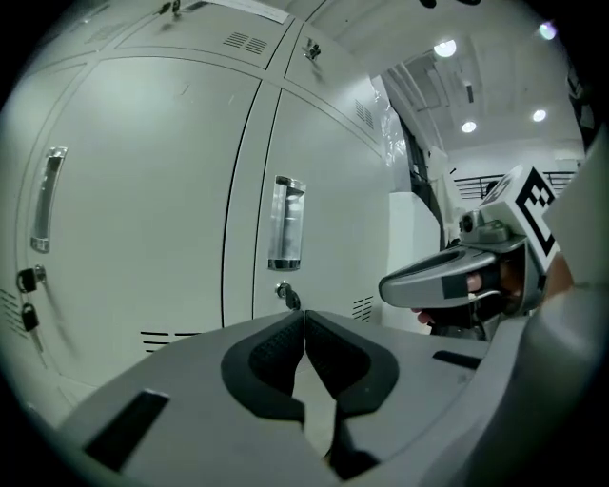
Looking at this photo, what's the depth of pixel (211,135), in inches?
4.4 inches
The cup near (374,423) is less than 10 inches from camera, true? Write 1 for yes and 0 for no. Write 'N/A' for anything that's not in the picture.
N/A
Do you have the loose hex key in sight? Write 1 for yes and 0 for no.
0
